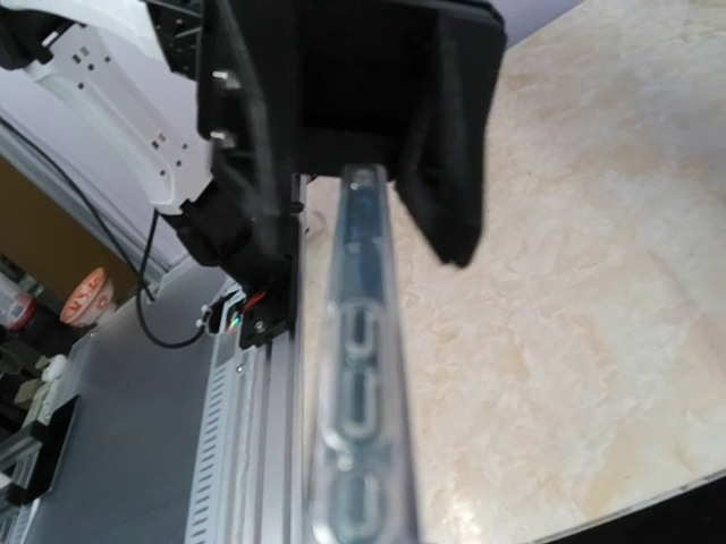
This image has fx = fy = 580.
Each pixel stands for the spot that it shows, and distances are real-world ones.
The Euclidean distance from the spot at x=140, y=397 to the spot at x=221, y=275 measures 18.8 centimetres.
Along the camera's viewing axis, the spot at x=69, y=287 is 166.4 centimetres out.
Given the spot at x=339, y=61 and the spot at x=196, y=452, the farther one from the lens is the spot at x=196, y=452.
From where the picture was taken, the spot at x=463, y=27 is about 16.1 centimetres away.
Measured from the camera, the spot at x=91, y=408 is 75.2 centimetres away.
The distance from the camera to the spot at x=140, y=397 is 67.6 centimetres.
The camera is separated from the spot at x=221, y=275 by 75.2 centimetres.
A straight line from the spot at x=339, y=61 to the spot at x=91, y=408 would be 72.8 centimetres long.
